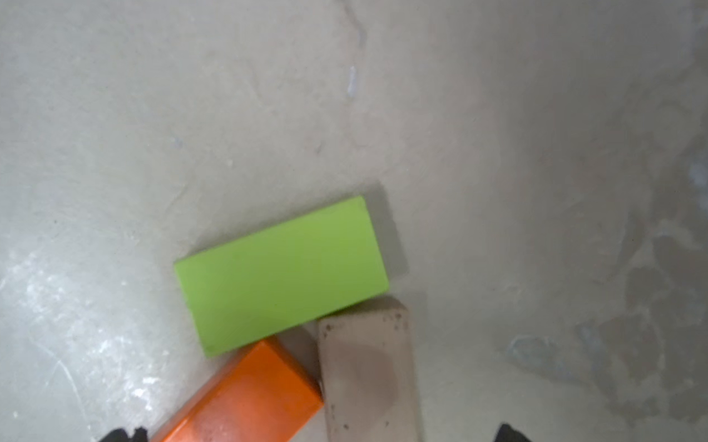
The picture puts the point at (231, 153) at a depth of 0.12 m.
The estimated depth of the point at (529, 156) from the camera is 0.14 m.
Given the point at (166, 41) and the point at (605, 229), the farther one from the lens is the point at (605, 229).
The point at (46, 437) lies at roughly 0.11 m from the camera.
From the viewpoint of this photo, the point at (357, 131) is 0.13 m away.
